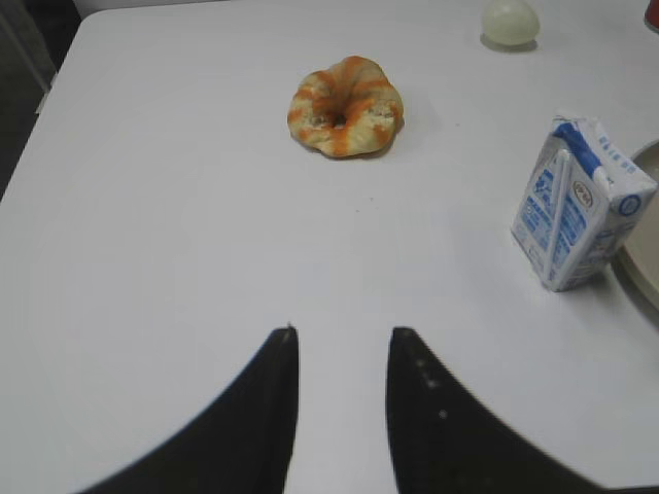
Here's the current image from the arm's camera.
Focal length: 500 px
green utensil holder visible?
no
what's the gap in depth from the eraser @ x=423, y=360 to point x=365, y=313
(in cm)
no eraser in view
